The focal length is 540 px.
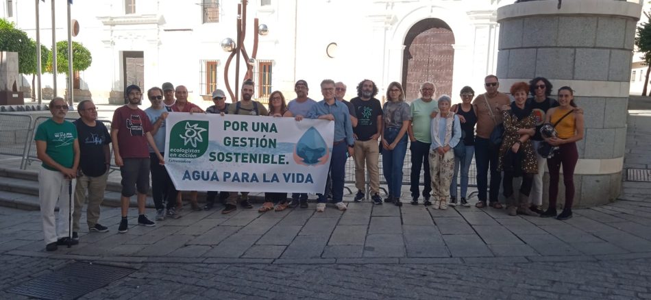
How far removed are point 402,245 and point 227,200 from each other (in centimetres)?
291

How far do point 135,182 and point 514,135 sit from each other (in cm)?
497

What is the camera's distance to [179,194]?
25.5ft

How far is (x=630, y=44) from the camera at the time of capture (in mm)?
7695

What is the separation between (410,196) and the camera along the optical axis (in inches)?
338

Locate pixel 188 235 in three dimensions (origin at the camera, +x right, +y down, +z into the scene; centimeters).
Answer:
(-168, 105, 660)

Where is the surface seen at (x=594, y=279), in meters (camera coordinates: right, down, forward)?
(2.49, 1.20, 4.97)

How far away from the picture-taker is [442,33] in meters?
22.4

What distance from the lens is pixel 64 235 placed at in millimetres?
6254

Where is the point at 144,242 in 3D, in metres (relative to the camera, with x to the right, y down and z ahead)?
(-2.15, 1.10, 6.38)

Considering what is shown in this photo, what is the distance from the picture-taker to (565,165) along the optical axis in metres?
7.14

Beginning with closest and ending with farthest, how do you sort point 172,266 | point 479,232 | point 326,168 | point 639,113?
point 172,266 → point 479,232 → point 326,168 → point 639,113

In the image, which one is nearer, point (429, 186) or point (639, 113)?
point (429, 186)

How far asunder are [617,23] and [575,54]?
0.74 metres

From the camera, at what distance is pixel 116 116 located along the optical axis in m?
6.59

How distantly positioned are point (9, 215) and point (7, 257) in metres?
2.57

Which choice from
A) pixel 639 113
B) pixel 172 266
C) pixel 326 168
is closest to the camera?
pixel 172 266

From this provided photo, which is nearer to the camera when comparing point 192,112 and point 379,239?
point 379,239

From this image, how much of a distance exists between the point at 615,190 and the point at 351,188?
408 cm

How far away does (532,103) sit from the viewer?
7.29 meters

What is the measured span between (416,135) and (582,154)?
2.37 metres

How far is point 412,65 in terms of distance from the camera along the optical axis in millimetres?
23141

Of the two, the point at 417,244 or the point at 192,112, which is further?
the point at 192,112
